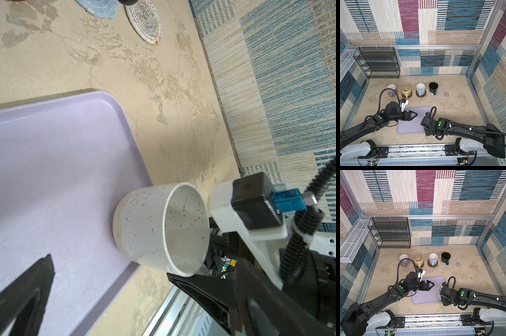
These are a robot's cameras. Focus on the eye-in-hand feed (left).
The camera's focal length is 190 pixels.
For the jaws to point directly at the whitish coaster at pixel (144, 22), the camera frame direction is up.
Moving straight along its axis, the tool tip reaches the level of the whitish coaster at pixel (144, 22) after 383 mm.
